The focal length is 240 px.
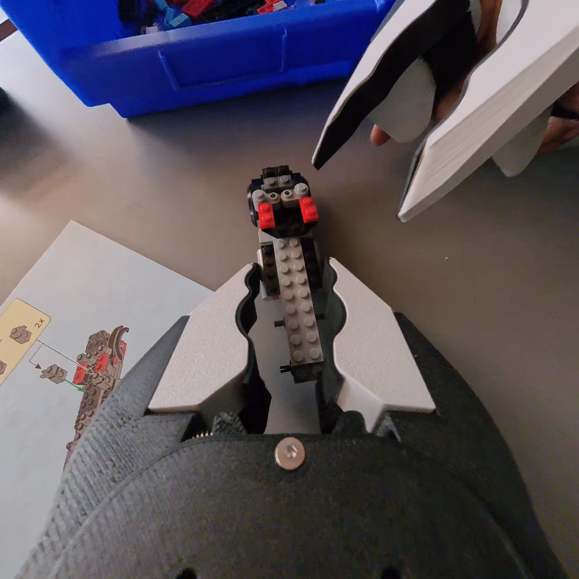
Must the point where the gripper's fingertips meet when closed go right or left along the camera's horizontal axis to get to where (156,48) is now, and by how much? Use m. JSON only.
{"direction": "left", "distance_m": 0.079}

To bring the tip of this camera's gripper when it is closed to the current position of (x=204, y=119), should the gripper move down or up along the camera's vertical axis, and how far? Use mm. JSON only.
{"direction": "up", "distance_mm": 120}

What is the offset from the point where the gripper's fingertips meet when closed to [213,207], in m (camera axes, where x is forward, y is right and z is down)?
(0.022, -0.055, -0.043)

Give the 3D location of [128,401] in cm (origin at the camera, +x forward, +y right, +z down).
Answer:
(6.4, -4.3, 2.9)

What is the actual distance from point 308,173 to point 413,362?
153mm

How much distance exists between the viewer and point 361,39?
0.160m

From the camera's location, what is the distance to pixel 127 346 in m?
0.149

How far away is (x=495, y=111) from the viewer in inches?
3.02

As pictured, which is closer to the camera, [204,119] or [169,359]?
[169,359]

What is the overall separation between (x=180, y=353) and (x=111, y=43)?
193 millimetres

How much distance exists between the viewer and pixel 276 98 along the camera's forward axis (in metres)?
0.199

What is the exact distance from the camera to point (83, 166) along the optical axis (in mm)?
184

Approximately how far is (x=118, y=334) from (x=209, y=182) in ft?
0.393

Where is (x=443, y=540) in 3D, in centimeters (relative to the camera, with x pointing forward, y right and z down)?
(4.0, 2.5, 4.1)

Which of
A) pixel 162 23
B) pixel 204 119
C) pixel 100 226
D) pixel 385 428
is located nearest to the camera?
pixel 385 428

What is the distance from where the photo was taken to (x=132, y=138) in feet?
0.625

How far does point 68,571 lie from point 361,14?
25.0 cm

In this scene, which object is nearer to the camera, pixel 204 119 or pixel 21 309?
pixel 21 309

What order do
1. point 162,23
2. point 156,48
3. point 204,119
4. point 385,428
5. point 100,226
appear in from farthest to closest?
point 162,23, point 204,119, point 100,226, point 156,48, point 385,428

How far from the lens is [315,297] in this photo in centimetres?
15.5

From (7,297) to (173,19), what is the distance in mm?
255

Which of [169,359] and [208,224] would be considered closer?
[169,359]

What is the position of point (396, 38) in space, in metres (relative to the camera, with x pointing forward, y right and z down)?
(0.116, 0.051, -0.119)

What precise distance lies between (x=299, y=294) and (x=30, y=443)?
171 mm

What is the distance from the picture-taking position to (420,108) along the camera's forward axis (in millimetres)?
145

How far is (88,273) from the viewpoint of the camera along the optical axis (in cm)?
16.1

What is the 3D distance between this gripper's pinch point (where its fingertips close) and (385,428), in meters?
0.107
